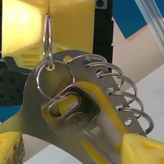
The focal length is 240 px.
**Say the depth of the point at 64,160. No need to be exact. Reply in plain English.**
Looking through the camera, the point at 64,160 is about 69 cm away.

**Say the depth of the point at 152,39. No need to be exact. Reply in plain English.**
Looking through the camera, the point at 152,39 is about 88 cm away.

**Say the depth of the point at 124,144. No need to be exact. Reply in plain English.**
Looking through the camera, the point at 124,144 is about 9 cm away.

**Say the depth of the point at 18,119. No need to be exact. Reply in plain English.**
Looking through the camera, the point at 18,119 is about 12 cm away.

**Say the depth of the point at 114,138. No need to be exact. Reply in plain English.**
Looking through the camera, the point at 114,138 is about 11 cm away.

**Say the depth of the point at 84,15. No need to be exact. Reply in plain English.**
Looking through the camera, the point at 84,15 is about 12 cm away.

